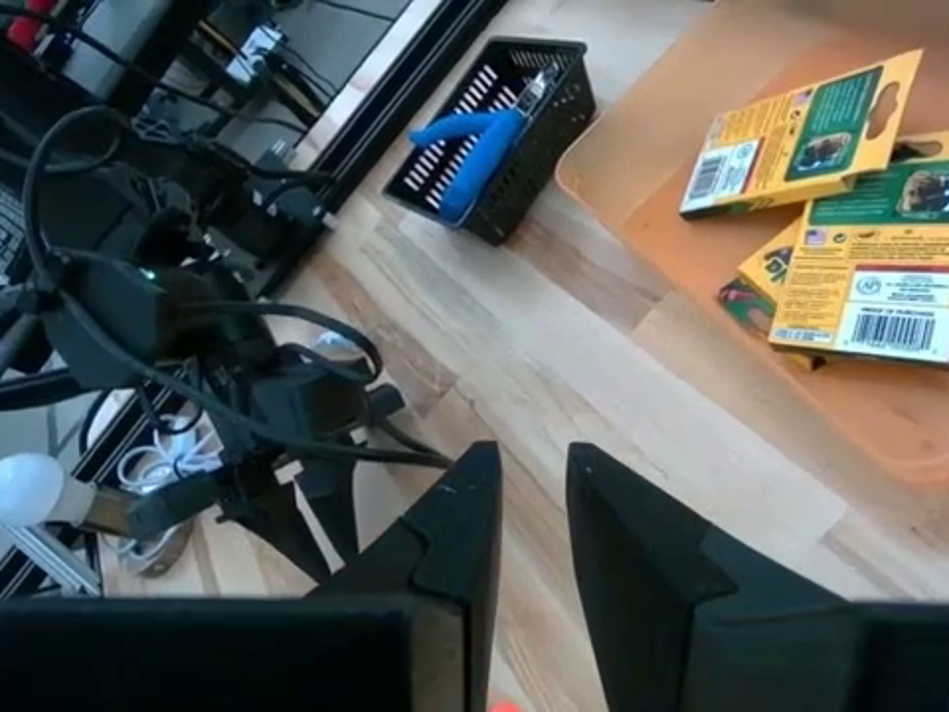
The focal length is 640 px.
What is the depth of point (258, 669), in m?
0.035
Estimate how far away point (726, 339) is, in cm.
34.0
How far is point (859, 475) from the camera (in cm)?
27.7
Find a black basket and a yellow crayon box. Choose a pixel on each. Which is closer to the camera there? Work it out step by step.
Black basket: pixel (515, 58), depth ≈ 50.6 cm
Yellow crayon box: pixel (791, 147), depth ≈ 33.5 cm
Comparison: 33.5 < 50.6
Answer: yellow crayon box
